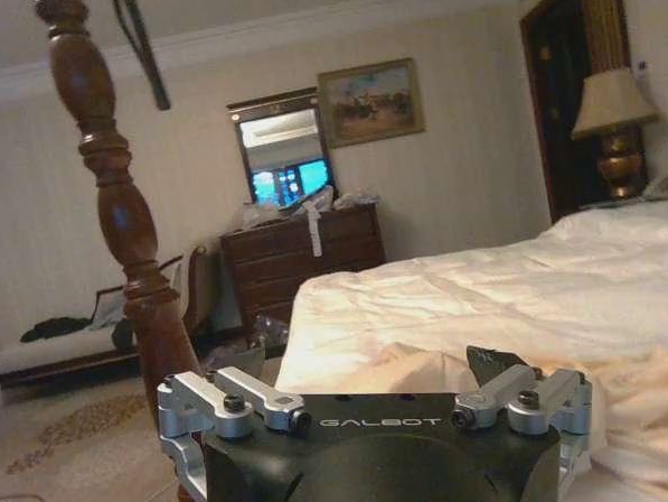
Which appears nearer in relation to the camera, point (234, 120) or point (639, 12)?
point (639, 12)

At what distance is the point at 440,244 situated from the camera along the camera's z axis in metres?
3.877

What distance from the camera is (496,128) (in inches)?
150.27

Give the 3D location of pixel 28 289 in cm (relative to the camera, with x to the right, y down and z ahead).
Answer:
(-259.2, 32.8, 376.3)

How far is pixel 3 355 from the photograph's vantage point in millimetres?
3106

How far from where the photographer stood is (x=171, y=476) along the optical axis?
1.758 m

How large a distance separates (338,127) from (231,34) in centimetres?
115.9

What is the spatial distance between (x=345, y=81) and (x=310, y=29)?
0.507 metres

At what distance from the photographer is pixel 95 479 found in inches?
74.54

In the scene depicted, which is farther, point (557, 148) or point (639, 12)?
point (557, 148)

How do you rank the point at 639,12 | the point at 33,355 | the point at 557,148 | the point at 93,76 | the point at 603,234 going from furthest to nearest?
the point at 557,148 > the point at 33,355 > the point at 639,12 > the point at 603,234 > the point at 93,76

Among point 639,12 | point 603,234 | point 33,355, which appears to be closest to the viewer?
point 603,234

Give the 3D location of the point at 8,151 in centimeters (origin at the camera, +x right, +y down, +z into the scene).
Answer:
(-268.1, -81.6, 366.2)

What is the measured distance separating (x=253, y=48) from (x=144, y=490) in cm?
326.1

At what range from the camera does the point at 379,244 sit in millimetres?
3330

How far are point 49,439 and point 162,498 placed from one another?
1225mm

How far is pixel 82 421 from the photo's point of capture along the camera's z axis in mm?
2616

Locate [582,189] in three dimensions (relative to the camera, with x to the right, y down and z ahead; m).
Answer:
(2.030, -0.499, 3.539)

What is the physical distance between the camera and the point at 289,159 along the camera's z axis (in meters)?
3.716

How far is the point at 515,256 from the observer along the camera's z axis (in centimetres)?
158.3

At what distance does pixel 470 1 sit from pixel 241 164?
238.7 cm

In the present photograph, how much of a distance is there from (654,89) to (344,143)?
7.121ft

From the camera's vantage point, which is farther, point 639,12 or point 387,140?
point 387,140
